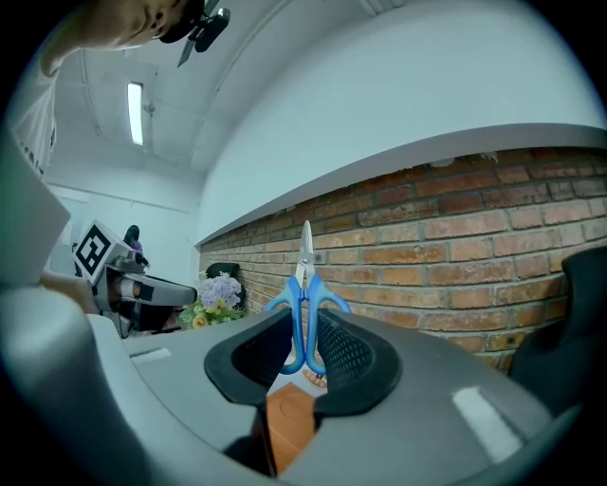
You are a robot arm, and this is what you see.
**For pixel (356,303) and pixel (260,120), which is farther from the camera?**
pixel (260,120)

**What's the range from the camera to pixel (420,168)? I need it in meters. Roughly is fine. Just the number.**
0.32

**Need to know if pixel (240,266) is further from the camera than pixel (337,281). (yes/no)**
yes

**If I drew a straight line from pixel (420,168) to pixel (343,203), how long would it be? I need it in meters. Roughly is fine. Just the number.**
0.27

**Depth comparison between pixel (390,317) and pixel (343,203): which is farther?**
pixel (343,203)

